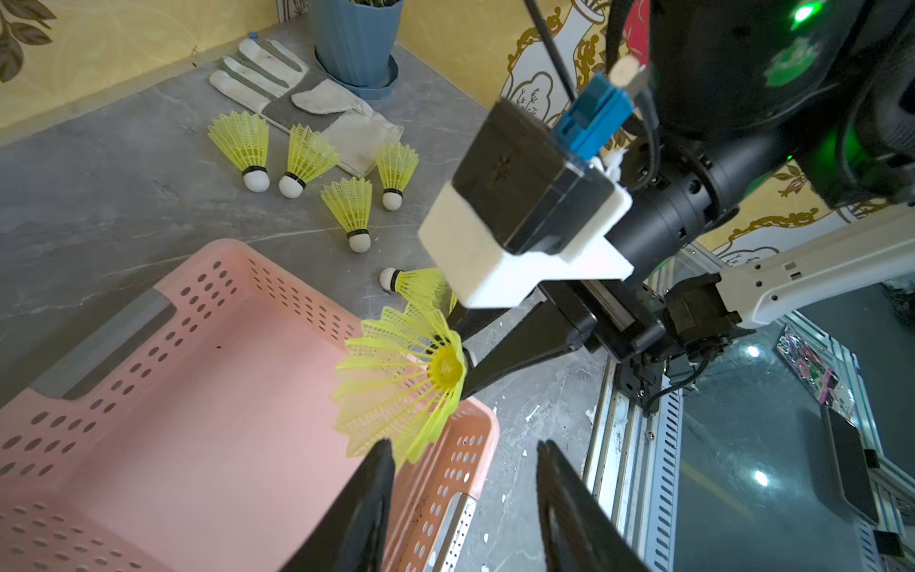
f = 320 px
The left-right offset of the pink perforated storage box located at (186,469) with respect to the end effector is 22.6 cm to the left.
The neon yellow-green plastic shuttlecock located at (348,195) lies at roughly 38.1 cm from the camera.
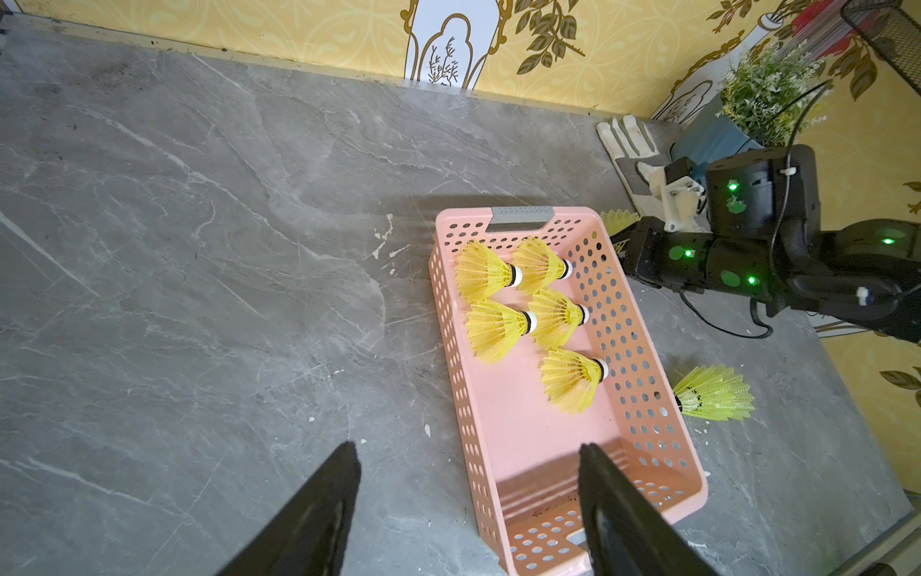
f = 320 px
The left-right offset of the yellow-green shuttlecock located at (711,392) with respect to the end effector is 29.8 cm to the right.
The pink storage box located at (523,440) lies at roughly 33.9 cm from the camera.
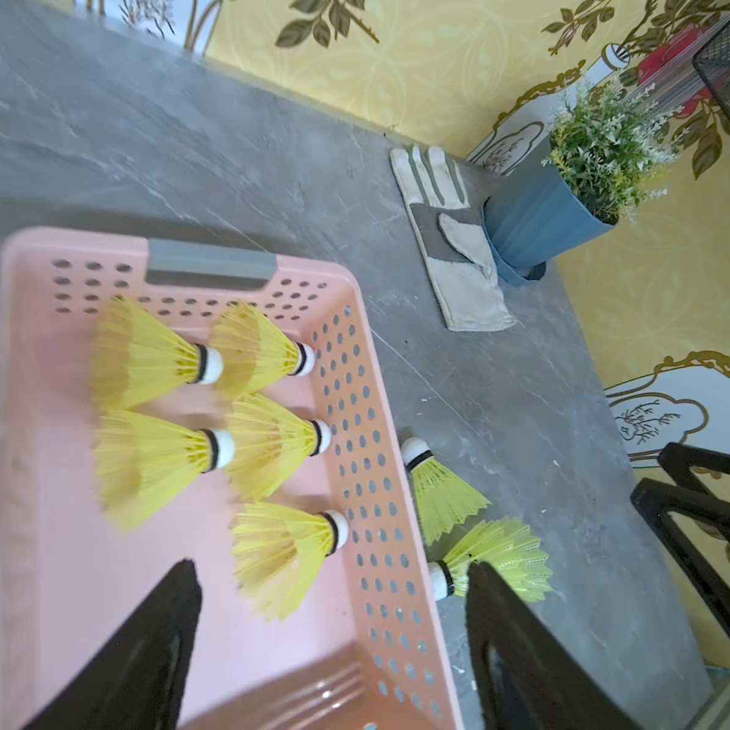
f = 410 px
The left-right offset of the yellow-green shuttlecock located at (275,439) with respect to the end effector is 3.3 cm to the left.
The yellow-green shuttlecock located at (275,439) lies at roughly 27.5 cm from the camera.
